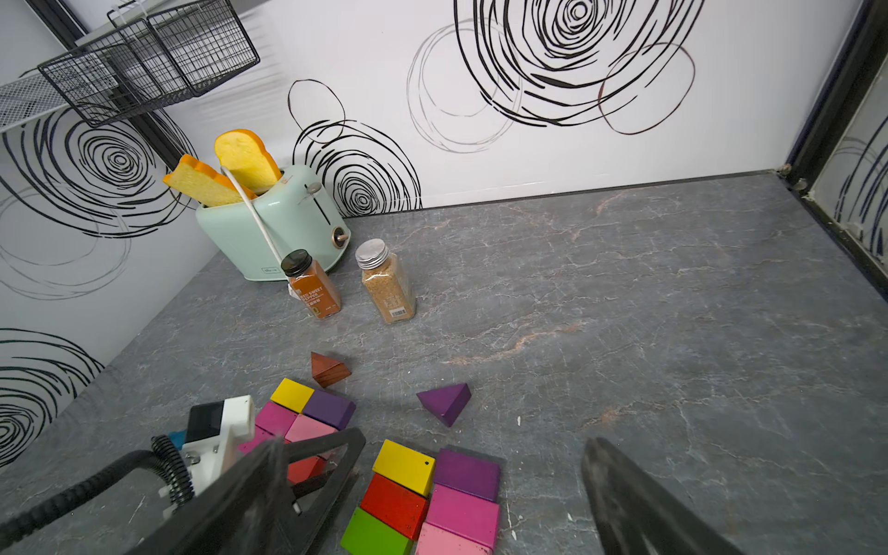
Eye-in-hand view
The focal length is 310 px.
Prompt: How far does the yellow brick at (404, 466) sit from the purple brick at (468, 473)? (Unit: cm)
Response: Roughly 6.4cm

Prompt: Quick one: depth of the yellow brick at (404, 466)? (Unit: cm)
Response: Roughly 31.0cm

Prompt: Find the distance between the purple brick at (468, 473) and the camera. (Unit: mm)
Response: Roughly 291mm

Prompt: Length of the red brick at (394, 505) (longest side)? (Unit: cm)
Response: Roughly 6.1cm

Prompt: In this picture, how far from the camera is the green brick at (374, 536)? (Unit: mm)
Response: Roughly 278mm

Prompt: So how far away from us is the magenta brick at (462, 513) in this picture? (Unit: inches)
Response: Roughly 10.7in

